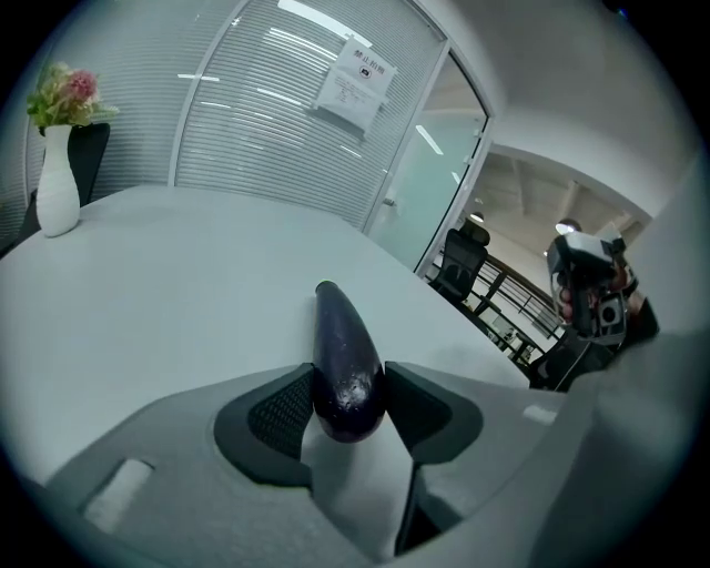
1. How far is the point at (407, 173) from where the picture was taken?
About 1.32 metres from the camera.
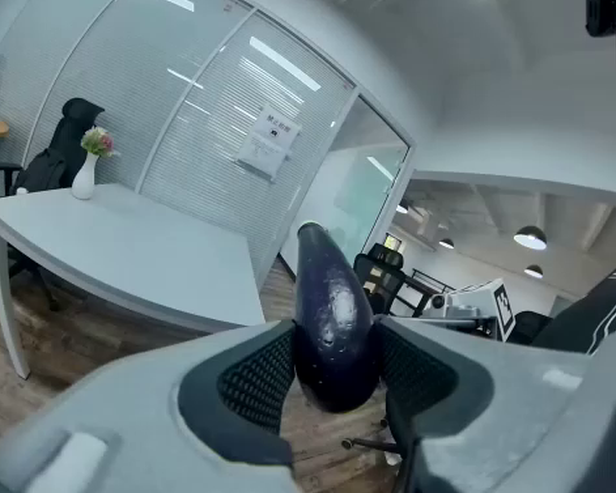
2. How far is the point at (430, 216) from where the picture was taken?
About 4.66 metres from the camera.
